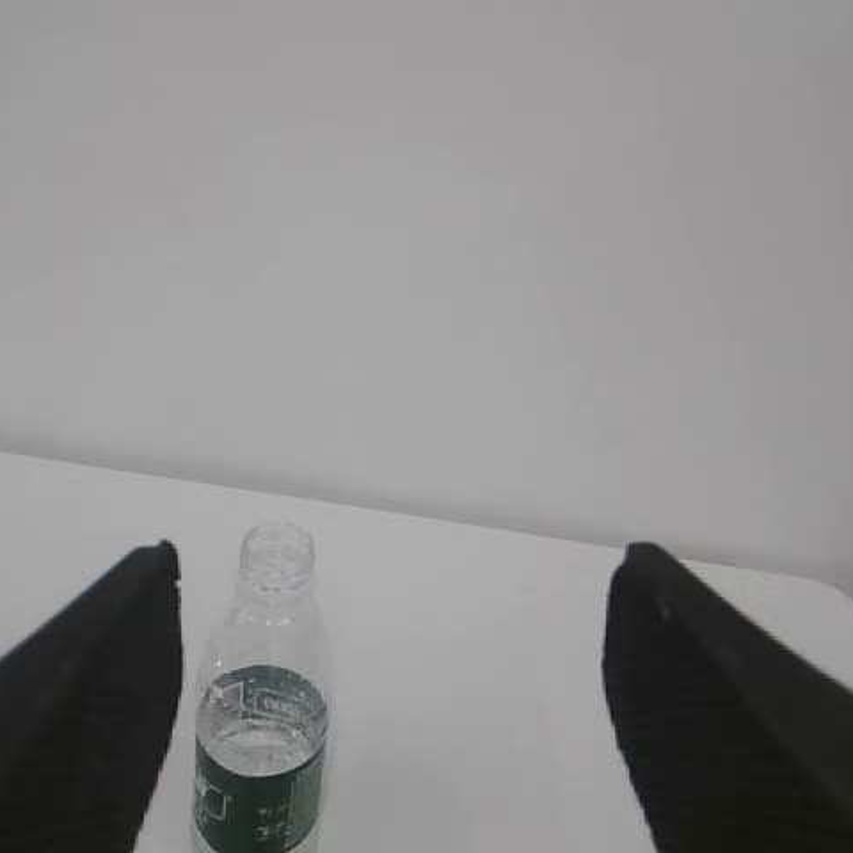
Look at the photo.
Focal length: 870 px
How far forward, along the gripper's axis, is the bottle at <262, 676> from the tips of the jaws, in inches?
7.0 inches
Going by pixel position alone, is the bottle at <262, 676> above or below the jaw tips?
below
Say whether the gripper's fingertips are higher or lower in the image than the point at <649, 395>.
lower
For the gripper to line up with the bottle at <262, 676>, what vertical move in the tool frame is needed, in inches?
7.0 inches down
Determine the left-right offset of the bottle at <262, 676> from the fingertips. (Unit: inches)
1.9 inches to the left
